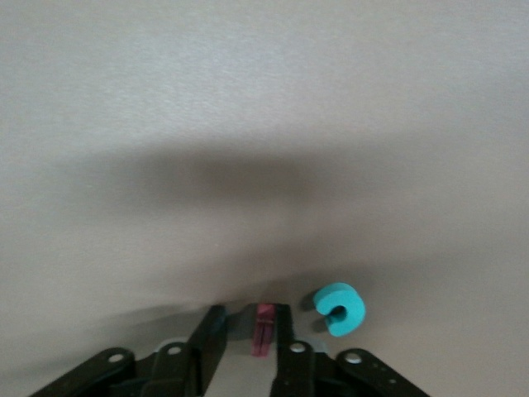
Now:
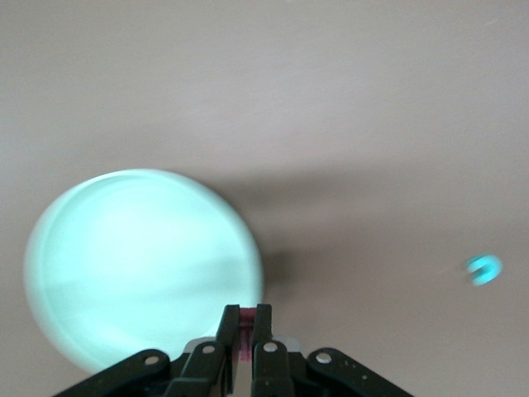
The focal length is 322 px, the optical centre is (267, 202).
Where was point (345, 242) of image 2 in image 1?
[73, 278]
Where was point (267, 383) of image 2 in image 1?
on the gripper
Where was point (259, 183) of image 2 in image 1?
out of view
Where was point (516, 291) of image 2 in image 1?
[407, 332]
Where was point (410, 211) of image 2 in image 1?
[194, 207]
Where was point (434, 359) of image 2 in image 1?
out of view
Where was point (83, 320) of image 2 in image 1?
out of view
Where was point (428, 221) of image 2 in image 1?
[234, 223]
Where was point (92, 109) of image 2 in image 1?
out of view
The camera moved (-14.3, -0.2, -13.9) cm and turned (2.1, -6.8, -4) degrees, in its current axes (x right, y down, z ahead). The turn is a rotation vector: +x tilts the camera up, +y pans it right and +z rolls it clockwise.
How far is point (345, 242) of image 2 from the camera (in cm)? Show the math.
Same point in image 1: (73, 278)
Lens distortion: small
Corrected for the turn = (73, 278) rotated by (-2.1, 6.8, 4) degrees = (116, 274)
Disparity in x = 116 - 345 = -229 px
Pixels from centre = 116 - 267 = -151 px
Depth = (focal length · move right - pixels from centre · move ahead) / disparity = (322 · (-14.3) - (-151) · (-13.9)) / (-229) = (-4604.6 - 2098.9) / (-229) = -6703.5 / (-229) = 29.3 cm
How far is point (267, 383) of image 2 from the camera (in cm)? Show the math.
Same point in image 1: it moves with the camera, so can't triangulate
Depth by eye ≈ 9.0 cm
